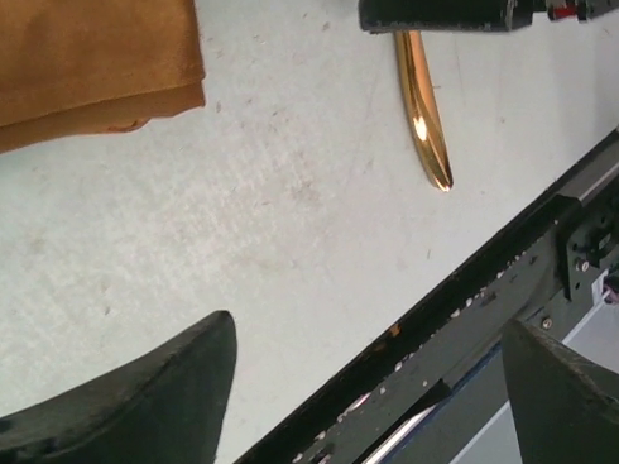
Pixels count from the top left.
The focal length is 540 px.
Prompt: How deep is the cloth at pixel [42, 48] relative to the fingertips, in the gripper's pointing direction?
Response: 6.5 centimeters.

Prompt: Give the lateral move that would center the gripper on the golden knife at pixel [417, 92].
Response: 2.4 centimeters to the right.

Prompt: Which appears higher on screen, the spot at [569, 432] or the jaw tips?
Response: The jaw tips.

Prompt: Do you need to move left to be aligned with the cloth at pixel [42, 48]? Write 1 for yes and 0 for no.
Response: 1

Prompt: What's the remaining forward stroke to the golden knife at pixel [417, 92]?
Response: 16.2 centimeters.

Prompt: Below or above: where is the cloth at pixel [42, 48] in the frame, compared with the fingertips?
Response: Above.

